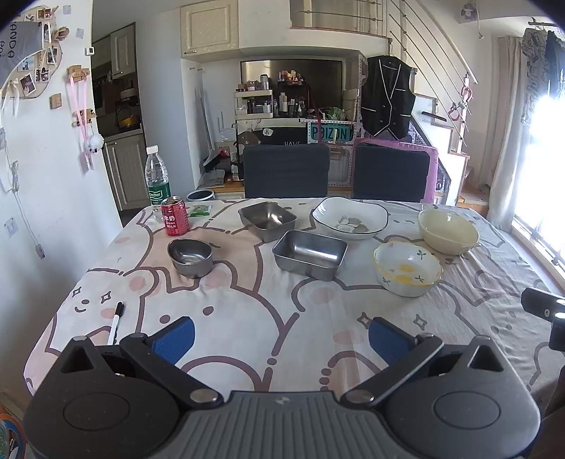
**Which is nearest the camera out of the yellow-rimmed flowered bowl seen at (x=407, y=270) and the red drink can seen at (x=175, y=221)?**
The yellow-rimmed flowered bowl.

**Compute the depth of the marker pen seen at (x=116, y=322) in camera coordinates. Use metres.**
About 0.400 m.

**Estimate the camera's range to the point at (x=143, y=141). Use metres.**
About 2.041 m.

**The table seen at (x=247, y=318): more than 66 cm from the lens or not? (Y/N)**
N.

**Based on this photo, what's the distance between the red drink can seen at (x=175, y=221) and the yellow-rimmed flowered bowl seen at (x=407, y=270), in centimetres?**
About 54.8 cm.

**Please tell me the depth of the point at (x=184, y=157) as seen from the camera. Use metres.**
About 2.139 m.

